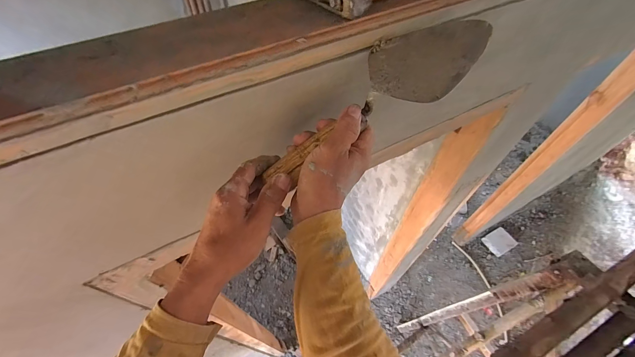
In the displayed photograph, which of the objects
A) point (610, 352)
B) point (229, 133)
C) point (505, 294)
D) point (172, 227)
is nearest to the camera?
point (229, 133)

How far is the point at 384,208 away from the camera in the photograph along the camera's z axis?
4.907ft

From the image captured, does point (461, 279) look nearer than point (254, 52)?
No

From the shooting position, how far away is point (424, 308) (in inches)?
90.46

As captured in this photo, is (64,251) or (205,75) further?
(64,251)

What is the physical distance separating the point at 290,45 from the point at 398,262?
1.441 metres

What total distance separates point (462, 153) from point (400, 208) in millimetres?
581

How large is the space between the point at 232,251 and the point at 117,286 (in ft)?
0.882

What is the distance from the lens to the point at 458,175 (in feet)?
2.826

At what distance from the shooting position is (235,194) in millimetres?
255

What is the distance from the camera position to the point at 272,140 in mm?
322

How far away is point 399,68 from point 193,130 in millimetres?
216

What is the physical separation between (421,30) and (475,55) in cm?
6.4

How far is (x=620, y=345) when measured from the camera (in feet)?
2.149

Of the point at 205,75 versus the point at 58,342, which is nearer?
the point at 205,75

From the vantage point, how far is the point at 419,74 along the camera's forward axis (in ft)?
0.934

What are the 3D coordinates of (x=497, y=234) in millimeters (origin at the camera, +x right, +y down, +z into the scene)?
(1583, 492, 2460)

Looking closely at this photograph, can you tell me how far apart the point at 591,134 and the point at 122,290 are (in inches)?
102.34

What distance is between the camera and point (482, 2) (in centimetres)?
32.5

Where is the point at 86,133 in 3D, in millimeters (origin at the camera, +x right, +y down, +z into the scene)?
(-182, -36, 218)

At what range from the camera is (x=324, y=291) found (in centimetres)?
25.2

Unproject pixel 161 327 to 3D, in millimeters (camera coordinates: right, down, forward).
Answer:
(-123, 118, 219)

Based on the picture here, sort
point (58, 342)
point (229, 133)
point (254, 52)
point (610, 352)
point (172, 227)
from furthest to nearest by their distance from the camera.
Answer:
point (610, 352)
point (58, 342)
point (172, 227)
point (229, 133)
point (254, 52)
